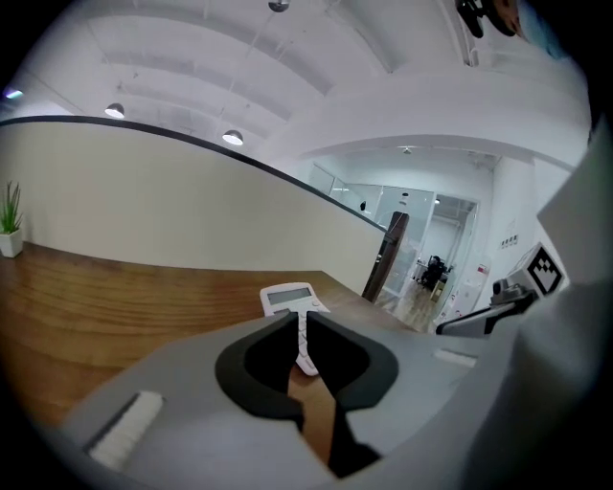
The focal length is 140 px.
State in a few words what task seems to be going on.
Picking up a white handheld device
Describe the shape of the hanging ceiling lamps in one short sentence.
The hanging ceiling lamps are dome-shaped.
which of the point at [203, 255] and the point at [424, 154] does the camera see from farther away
the point at [424, 154]
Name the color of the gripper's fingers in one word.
Black
